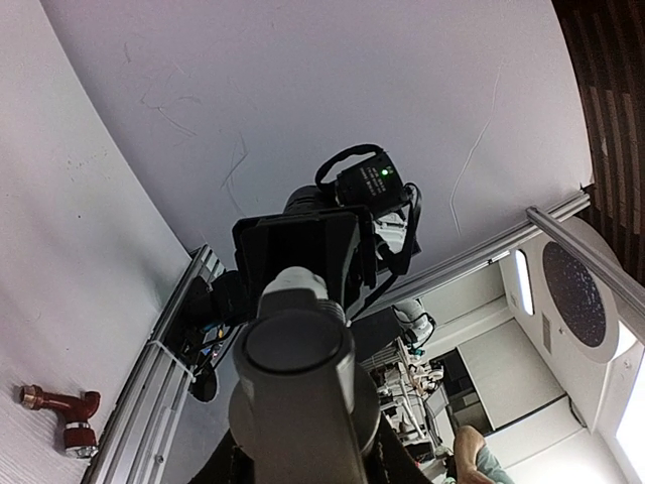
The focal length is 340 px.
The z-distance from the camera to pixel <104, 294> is 43.2 cm.
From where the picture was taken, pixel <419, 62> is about 57.1 cm away.
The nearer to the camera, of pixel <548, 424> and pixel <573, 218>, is pixel <573, 218>.
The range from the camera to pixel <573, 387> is 320.0 cm.
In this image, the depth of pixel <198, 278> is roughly 66.0 cm.
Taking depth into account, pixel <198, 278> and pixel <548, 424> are 494.4 cm apart.
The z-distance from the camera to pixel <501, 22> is 52.1 cm.
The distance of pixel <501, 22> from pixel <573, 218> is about 261.0 cm.
